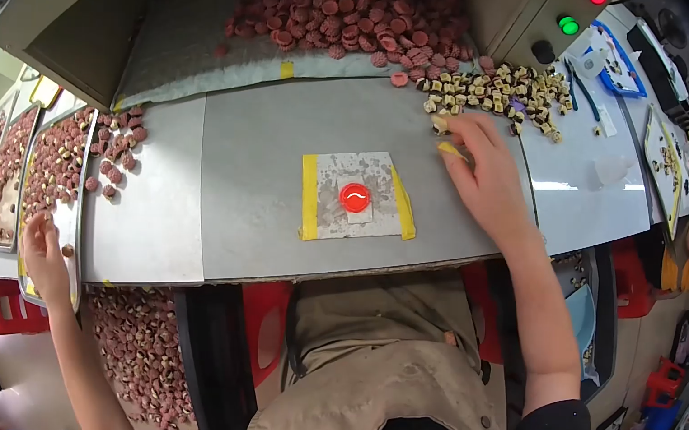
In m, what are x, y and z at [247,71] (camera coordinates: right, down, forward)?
(-0.114, -0.178, 0.293)

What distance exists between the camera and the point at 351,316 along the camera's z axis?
397 millimetres

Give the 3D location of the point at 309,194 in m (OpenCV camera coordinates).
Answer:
(-0.036, -0.021, 0.285)

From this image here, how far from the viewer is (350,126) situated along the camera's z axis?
0.981 ft

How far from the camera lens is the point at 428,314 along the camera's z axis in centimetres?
39.5

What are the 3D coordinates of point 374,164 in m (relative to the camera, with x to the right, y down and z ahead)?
(0.033, -0.054, 0.293)

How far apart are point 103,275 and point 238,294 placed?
0.988 feet

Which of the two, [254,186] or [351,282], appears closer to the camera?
[254,186]

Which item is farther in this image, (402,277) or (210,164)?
(402,277)

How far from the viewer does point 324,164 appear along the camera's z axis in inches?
11.46

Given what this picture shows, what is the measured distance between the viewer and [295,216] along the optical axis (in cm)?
28.5

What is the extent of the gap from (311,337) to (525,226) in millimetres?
330

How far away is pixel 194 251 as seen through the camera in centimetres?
27.5

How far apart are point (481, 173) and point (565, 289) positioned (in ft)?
2.14

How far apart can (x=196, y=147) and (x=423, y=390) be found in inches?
13.51

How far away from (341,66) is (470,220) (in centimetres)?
23.1

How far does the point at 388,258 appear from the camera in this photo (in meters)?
0.28

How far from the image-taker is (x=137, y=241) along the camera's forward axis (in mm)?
275

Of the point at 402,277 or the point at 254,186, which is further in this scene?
the point at 402,277

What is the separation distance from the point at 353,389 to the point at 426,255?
154mm

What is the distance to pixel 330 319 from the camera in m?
0.40
